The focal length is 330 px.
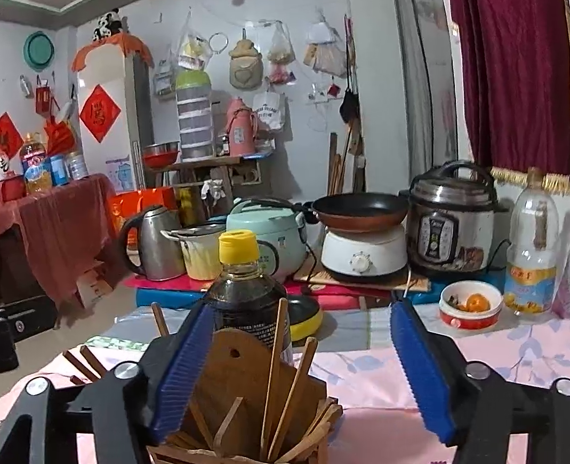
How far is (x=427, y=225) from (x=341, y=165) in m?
1.560

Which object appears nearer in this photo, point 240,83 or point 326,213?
point 326,213

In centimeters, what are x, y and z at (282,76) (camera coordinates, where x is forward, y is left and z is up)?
(214.4, 2.4, 109.7)

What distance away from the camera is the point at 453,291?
553 mm

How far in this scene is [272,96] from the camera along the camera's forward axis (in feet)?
7.035

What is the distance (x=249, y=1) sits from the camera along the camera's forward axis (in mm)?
1995

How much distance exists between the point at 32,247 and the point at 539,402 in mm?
1803

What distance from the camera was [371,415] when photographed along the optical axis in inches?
13.98

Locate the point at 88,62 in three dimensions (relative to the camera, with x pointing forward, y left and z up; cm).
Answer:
(195.3, 154.3, 128.0)

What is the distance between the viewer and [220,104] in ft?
7.363

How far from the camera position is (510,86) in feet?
2.066

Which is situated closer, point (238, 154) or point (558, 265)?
point (558, 265)

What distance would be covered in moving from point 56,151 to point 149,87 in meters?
0.966

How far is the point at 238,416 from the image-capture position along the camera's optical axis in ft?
0.776

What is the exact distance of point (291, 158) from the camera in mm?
2325

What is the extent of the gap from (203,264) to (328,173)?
5.232ft

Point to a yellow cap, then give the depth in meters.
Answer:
(239, 248), 0.265 meters

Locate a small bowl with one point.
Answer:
(470, 307)

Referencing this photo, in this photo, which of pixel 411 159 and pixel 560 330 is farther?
pixel 411 159

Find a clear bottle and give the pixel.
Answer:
[531, 253]
